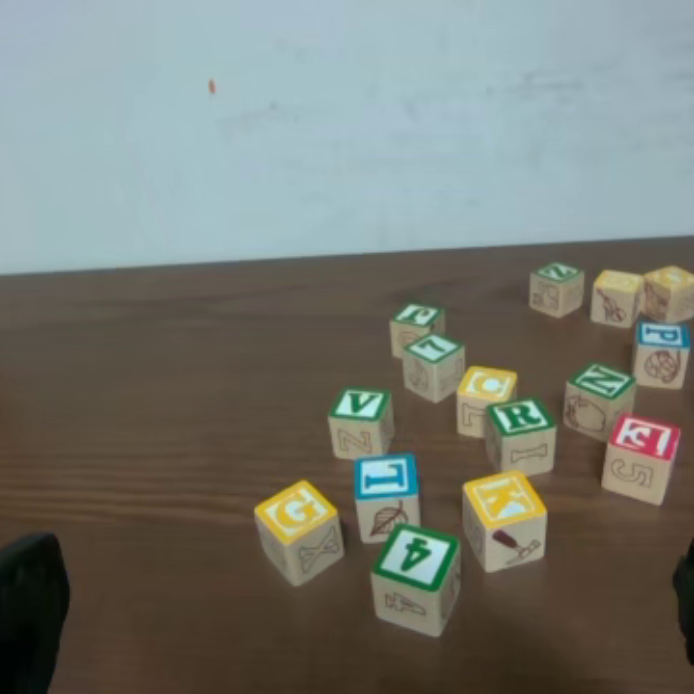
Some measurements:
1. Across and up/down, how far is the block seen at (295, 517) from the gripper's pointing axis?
32 millimetres to the left, then 124 millimetres down
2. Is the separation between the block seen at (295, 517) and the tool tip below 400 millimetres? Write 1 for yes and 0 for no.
1
